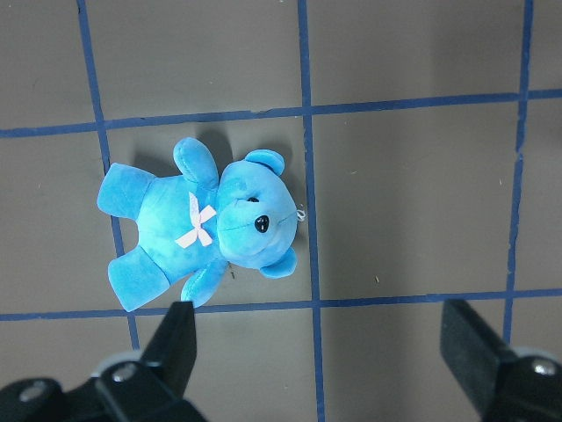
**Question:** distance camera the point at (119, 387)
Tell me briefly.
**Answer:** Roughly 0.096 m from the viewpoint.

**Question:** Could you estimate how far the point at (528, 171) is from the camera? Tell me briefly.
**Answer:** Estimated at 0.462 m.

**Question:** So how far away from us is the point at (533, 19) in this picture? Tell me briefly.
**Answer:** Approximately 0.438 m.

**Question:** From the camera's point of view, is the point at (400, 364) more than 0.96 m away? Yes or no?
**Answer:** no

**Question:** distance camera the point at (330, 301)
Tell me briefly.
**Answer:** Close to 0.497 m.

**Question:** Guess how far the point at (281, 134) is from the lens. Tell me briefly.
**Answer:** Approximately 0.463 m.

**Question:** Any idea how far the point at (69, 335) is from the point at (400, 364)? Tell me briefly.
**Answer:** approx 0.419 m

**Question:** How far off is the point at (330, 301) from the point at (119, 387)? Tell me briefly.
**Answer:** roughly 0.418 m

